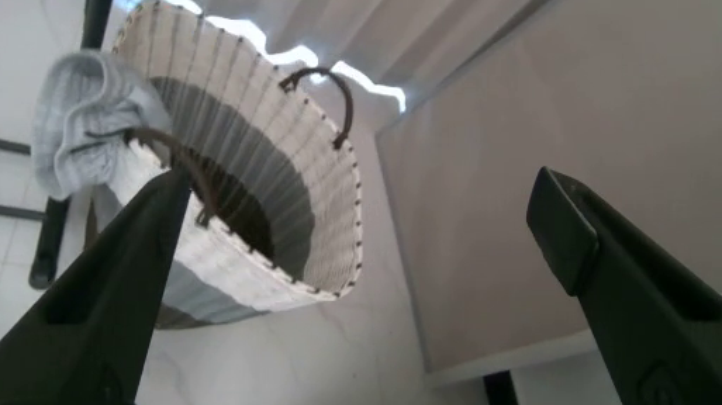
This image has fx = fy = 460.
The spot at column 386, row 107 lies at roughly 1658 millimeters from the camera.
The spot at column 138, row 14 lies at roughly 668 millimeters from the camera.
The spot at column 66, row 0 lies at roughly 1106 millimeters from the camera.
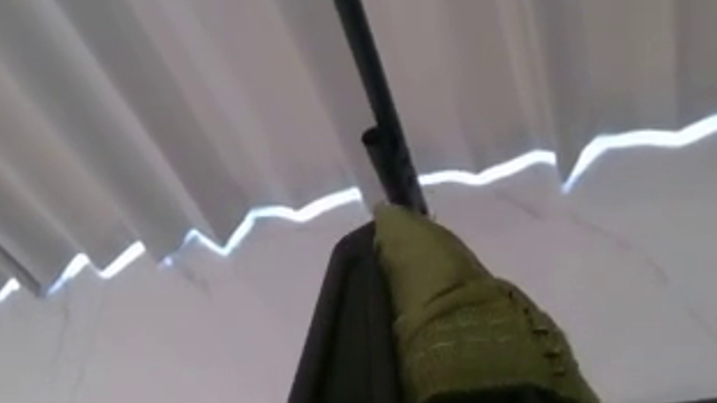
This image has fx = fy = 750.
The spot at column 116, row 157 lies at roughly 1670 millimeters from the camera.
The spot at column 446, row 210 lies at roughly 1647 millimeters from the camera.
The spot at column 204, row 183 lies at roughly 1729 millimeters from the camera.
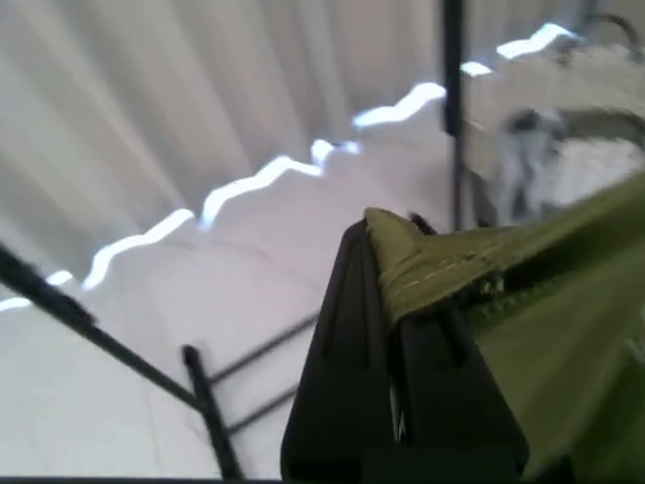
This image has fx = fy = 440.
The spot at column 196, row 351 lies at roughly 1165 millimeters from the camera.
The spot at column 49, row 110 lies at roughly 1134 millimeters from the camera.
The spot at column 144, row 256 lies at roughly 1462 millimeters from the camera.
